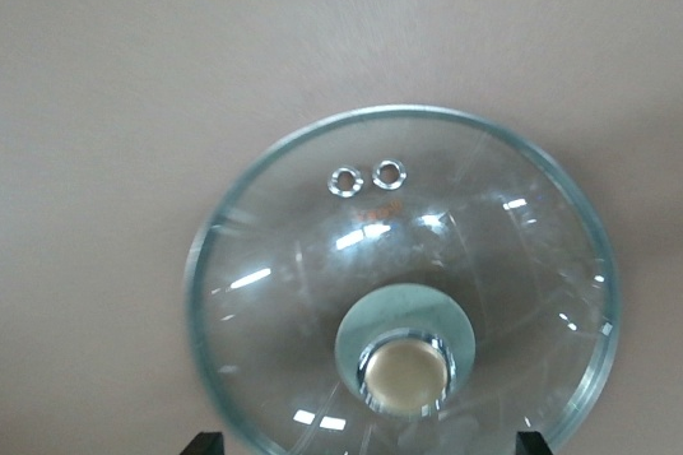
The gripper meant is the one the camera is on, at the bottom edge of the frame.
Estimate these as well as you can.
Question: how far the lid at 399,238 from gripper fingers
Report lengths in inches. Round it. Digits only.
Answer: 5

